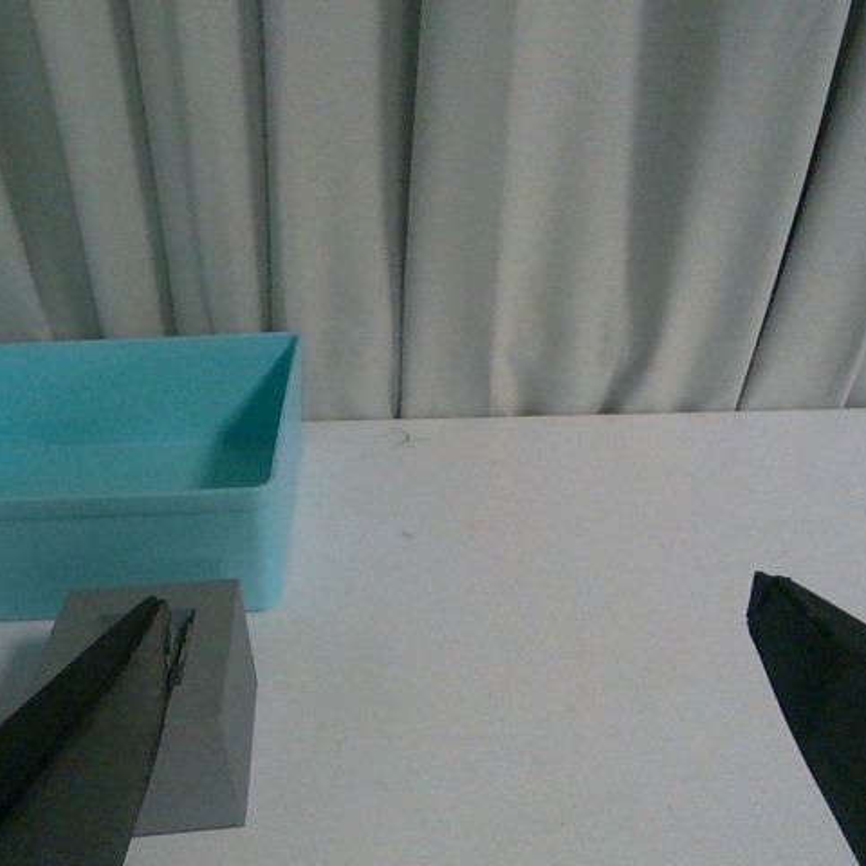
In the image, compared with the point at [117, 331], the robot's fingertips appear lower.
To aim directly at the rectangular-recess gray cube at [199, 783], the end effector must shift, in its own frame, down.
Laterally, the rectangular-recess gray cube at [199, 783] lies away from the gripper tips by 9 centimeters to the left.
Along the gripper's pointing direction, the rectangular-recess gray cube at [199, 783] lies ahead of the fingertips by 13 centimeters.
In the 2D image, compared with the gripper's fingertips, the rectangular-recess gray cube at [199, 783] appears lower.
